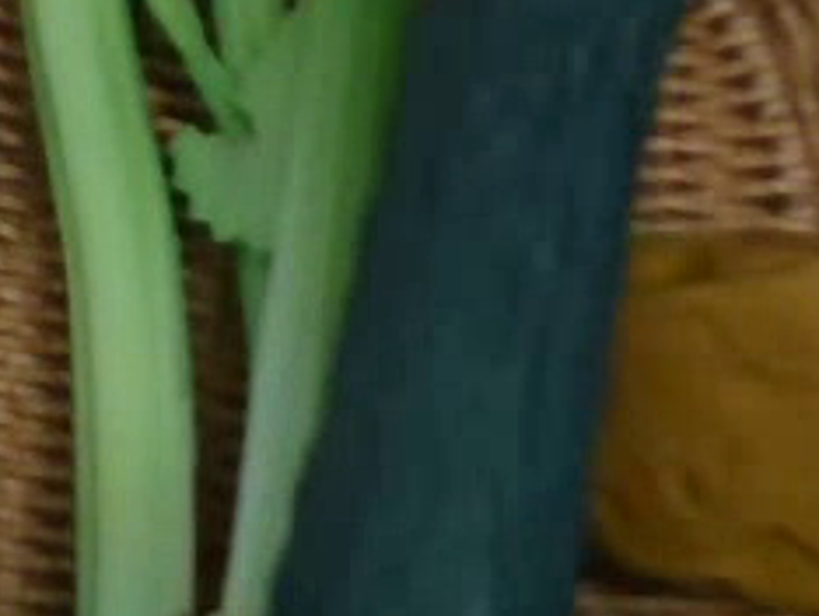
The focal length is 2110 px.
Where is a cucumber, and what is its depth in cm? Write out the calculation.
Position in the image: (463, 512)
Endpoints: (335, 396), (589, 448)
Size in pixels = sqrt((589 - 335)^2 + (448 - 396)^2) = 259 px
True size: about 3.2 cm
Depth = focal length * true size / size in pixels = 2110 * 3.2 / 259 = 26.1 cm
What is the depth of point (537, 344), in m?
0.26
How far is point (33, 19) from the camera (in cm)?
33.3
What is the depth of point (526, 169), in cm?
26.2
